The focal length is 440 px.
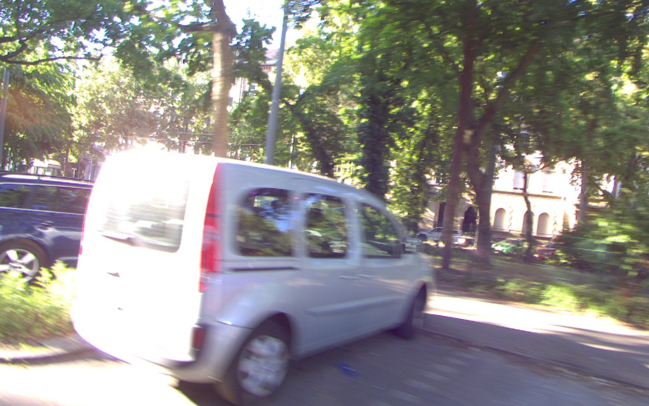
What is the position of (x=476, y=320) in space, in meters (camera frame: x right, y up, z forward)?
(2.30, -1.71, 6.44)

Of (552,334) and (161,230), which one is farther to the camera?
(552,334)

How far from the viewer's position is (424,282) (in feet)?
18.0

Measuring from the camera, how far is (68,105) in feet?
117

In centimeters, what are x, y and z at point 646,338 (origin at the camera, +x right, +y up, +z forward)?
(489, -198, 623)

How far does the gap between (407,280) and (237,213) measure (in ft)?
8.28

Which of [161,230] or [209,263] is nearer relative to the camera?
[209,263]

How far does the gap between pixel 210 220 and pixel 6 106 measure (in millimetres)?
28378

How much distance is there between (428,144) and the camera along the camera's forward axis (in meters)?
17.8

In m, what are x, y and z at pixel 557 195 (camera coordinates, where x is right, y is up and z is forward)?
(21.12, 0.70, 38.50)

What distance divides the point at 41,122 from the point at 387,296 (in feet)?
99.7

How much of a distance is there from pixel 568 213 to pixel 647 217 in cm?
3408

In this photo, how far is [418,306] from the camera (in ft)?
17.2

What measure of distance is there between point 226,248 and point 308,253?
86 cm

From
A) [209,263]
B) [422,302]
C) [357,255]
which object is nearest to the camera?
[209,263]

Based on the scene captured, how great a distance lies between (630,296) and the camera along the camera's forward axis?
26.5 feet

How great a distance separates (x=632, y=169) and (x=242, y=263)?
3314cm

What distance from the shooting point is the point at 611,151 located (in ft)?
46.0

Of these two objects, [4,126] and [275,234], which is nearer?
[275,234]

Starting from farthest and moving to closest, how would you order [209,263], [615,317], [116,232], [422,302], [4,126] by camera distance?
[4,126] > [615,317] > [422,302] > [116,232] > [209,263]

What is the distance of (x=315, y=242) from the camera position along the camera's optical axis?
437 centimetres

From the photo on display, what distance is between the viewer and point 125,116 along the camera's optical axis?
40067 millimetres

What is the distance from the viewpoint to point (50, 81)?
2881 cm
